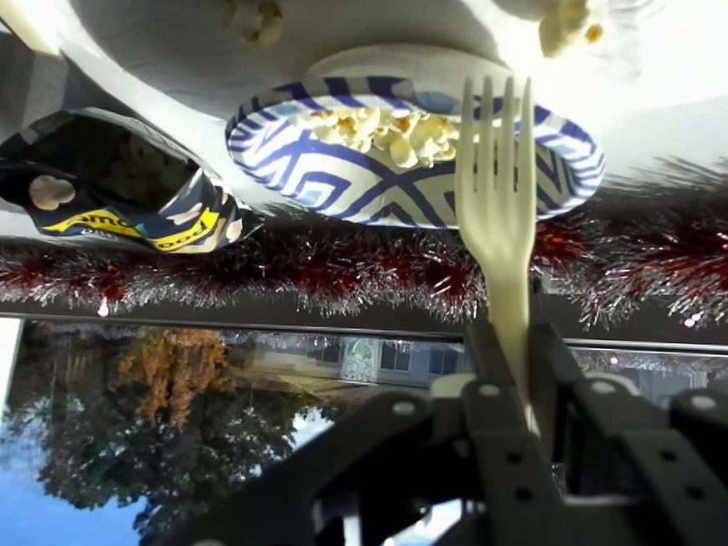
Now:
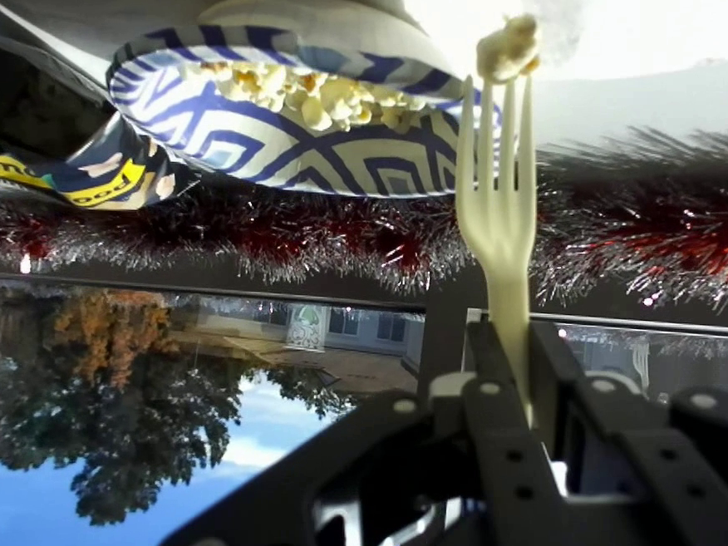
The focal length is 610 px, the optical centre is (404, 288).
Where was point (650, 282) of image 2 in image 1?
[690, 303]
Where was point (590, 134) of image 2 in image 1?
[619, 165]
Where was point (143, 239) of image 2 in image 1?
[210, 280]
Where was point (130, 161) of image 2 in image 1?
[207, 209]
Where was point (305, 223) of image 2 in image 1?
[358, 259]
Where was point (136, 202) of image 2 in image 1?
[210, 245]
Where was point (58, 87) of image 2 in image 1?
[147, 149]
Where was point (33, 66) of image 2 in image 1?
[130, 133]
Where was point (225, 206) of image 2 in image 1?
[285, 246]
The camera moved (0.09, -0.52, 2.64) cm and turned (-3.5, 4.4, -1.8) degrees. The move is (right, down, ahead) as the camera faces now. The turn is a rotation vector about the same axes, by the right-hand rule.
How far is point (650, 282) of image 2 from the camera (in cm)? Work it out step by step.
In image 1: (690, 303)
Lens distortion: small
Corrected for the turn = (690, 303) rotated by (3.5, -4.4, 1.8) degrees = (635, 274)
Parallax in x = 635 − 650 = -15 px
Pixels from centre = 635 − 404 = 231 px
Depth = (focal length × move right − pixels from centre × move ahead) / parallax = (610 × 0.09 − 231 × 2.64) / (-15) = (54.9 − 609.84) / (-15) = -554.94 / (-15) = 37.0 cm
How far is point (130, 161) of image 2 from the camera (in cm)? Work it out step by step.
In image 1: (207, 209)
Lens distortion: small
Corrected for the turn = (207, 209) rotated by (3.5, -4.4, 1.8) degrees = (155, 161)
Parallax in x = 155 − 130 = 25 px
Pixels from centre = 155 − 404 = -249 px
Depth = (focal length × move right − pixels from centre × move ahead) / parallax = (610 × 0.09 − (-249) × 2.64) / 25 = (54.9 − (-657.36)) / 25 = 712.26 / 25 = 28.5 cm
